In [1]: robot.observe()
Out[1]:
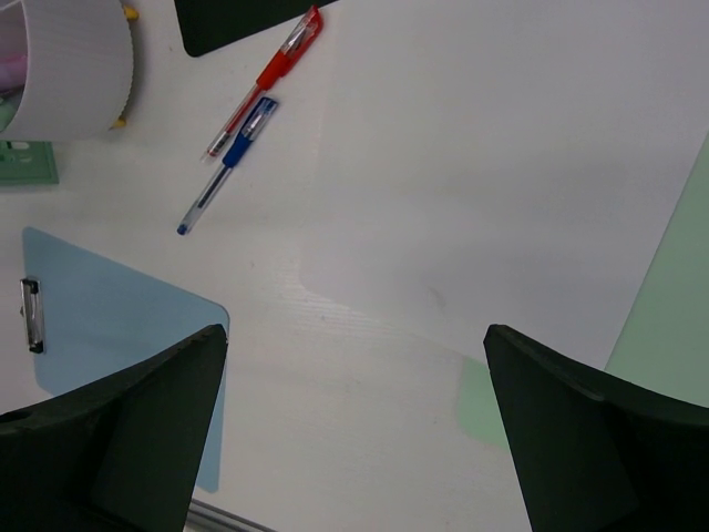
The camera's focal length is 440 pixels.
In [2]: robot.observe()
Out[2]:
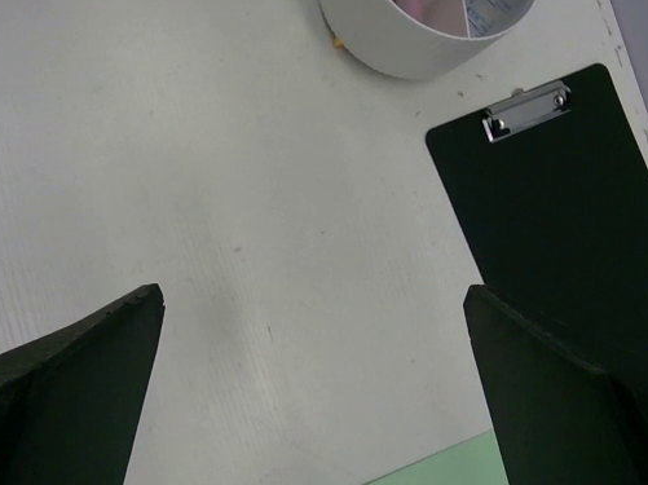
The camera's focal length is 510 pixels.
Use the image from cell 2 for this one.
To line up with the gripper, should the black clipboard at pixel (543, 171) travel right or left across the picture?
Left.
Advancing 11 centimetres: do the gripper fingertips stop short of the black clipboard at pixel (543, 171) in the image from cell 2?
Yes.
